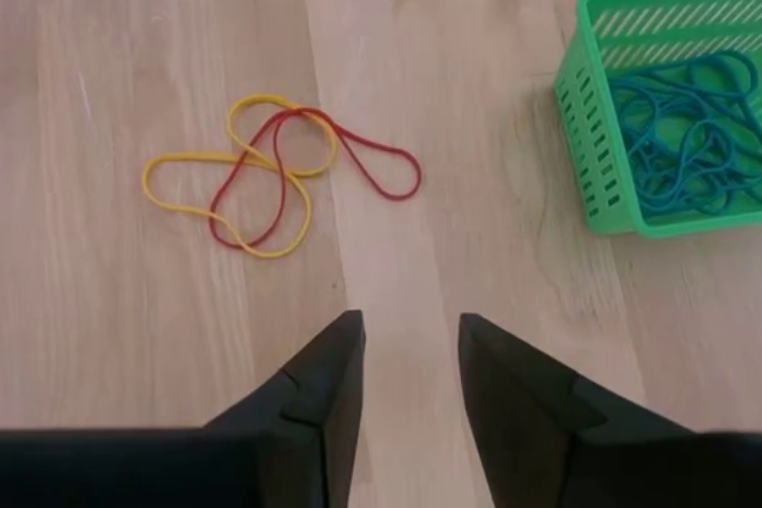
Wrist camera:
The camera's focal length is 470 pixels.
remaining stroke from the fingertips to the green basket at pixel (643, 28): 15.5 cm
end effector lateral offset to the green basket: right by 12.2 cm
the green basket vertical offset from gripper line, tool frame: up by 7.8 cm
